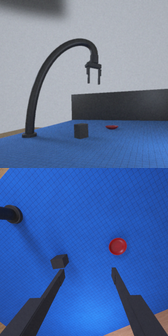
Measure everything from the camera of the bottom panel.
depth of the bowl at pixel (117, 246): 18 inches
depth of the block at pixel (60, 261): 18 inches
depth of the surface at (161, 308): 21 inches
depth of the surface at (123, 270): 20 inches
